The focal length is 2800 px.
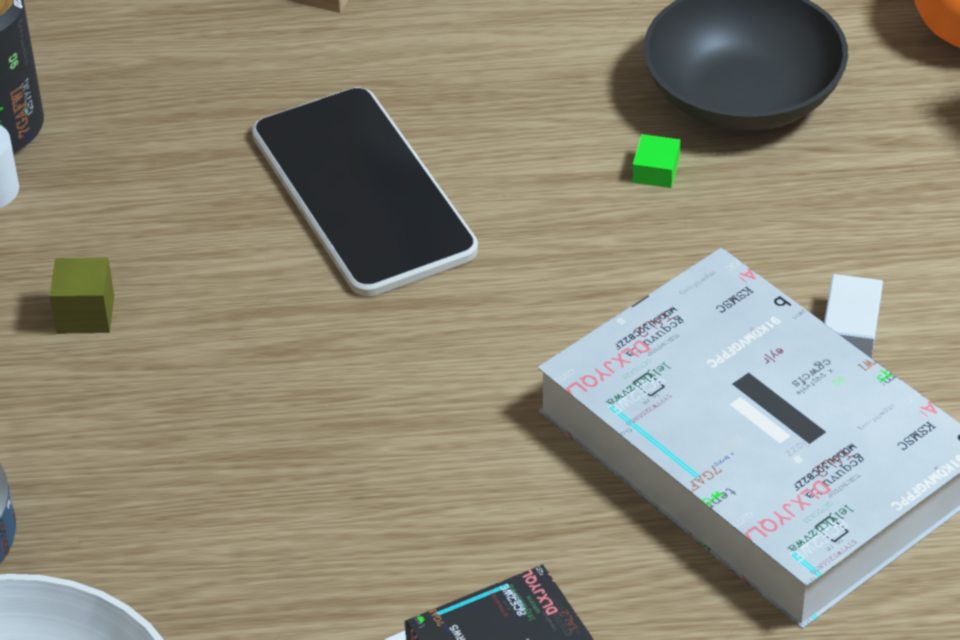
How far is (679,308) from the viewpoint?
55.71 inches

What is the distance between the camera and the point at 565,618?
110.7 cm

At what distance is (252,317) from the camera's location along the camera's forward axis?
4.800ft

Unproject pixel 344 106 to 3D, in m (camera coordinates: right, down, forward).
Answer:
(-0.076, -0.119, 1.565)

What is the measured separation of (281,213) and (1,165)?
15.2cm

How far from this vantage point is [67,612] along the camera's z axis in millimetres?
1286

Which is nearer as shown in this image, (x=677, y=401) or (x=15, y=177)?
(x=677, y=401)

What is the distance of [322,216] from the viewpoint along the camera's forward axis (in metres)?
1.503

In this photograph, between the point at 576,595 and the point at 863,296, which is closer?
the point at 576,595

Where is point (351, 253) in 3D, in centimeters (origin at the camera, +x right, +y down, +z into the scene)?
(-6.8, -3.5, 148.3)

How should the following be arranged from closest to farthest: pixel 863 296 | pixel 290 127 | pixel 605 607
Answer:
1. pixel 605 607
2. pixel 863 296
3. pixel 290 127

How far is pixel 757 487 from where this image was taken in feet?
4.366

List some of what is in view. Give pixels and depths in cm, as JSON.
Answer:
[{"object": "block", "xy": [82, 295], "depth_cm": 143.8}]

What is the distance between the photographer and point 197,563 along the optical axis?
1348 millimetres

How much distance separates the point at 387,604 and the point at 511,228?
263mm

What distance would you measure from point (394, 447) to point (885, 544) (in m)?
0.248

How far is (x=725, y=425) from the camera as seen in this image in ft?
4.458

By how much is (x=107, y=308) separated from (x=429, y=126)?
0.225 meters
